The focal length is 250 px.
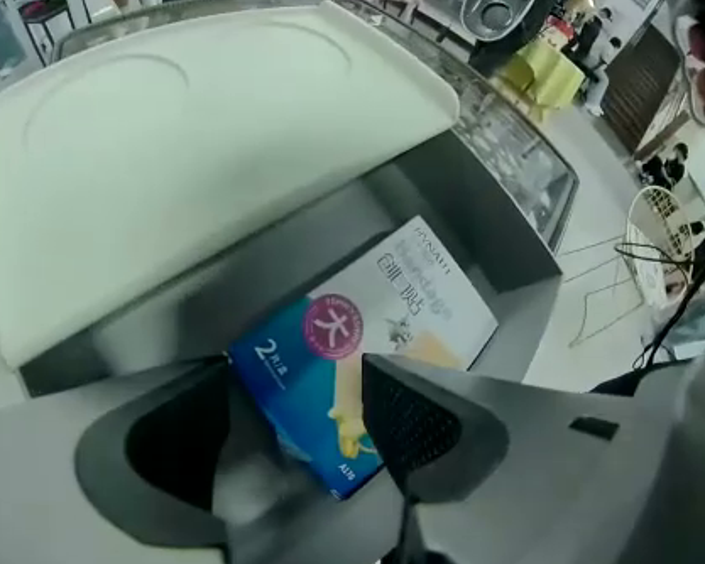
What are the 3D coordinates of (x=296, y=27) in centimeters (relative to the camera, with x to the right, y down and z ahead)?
(-2.9, -16.5, 11.3)

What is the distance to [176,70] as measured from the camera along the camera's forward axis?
0.075 m

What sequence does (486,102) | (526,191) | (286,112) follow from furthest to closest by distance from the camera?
1. (486,102)
2. (526,191)
3. (286,112)

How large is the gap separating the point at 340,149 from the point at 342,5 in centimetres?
55.4

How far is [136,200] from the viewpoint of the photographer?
0.061 m

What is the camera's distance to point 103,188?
0.056m

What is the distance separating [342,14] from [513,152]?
30.8cm

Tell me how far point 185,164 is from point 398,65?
0.145 meters

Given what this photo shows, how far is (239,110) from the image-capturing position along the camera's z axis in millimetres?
84

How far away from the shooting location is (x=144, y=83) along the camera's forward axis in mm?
68

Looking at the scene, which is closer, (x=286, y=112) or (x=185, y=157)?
(x=185, y=157)

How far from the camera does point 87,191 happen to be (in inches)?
2.09

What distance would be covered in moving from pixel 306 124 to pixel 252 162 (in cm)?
3.3

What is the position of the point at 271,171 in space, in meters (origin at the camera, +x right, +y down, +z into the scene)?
(-0.029, -0.040, 0.083)

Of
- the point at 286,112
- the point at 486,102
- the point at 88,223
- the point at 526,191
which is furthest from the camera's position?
the point at 486,102

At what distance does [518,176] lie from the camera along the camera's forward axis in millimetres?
301

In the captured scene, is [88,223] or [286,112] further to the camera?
[286,112]

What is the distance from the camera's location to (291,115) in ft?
0.305

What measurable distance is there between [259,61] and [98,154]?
93 millimetres

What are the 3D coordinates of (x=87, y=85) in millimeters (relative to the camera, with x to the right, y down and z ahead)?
(-121, -87, 55)

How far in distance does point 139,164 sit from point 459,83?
0.478 metres

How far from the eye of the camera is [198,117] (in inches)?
2.98
